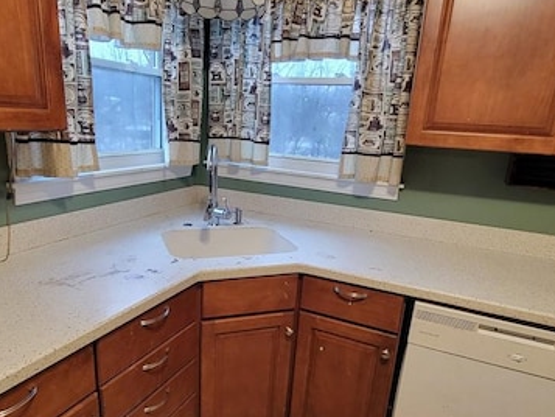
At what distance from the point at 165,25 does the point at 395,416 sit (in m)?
1.84

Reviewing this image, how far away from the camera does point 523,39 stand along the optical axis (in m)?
1.41

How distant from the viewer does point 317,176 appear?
6.71ft

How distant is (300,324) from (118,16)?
4.49ft

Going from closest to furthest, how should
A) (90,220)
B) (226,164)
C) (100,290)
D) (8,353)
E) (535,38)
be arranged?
(8,353) < (100,290) < (535,38) < (90,220) < (226,164)

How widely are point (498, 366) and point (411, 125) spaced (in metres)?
0.88

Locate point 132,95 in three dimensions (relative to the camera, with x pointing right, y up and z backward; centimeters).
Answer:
(-68, 52, -189)

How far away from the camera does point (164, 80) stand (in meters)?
1.87

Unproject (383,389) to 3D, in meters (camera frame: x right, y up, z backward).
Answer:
(0.39, -0.67, -1.49)

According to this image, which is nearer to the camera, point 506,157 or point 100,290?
point 100,290

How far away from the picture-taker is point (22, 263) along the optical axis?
1.32 meters

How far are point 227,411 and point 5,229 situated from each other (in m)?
1.07

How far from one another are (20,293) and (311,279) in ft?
3.14

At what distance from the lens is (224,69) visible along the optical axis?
2045 millimetres

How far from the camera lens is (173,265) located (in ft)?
4.56

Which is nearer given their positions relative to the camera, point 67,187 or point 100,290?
point 100,290

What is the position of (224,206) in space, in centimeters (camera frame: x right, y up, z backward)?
(-27, 1, -204)

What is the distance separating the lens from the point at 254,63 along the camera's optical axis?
1.98 m

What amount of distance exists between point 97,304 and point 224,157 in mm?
1213

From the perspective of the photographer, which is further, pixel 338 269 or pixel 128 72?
pixel 128 72

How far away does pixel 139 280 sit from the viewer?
1246mm

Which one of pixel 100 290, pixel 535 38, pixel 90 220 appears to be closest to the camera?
pixel 100 290

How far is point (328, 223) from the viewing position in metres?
2.06
